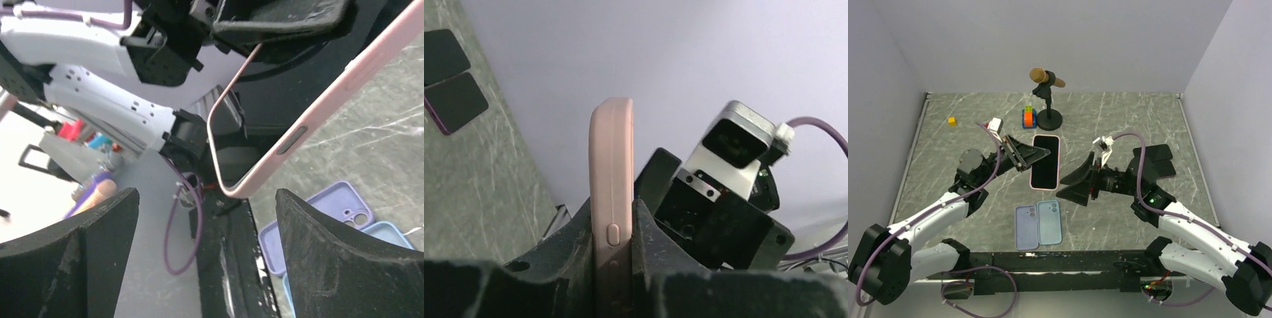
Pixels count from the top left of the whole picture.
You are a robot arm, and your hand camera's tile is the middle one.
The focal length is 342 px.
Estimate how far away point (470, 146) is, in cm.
54.5
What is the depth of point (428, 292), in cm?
3.3
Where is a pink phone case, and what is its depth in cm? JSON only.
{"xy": [611, 155], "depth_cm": 9.8}
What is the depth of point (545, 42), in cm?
70.8
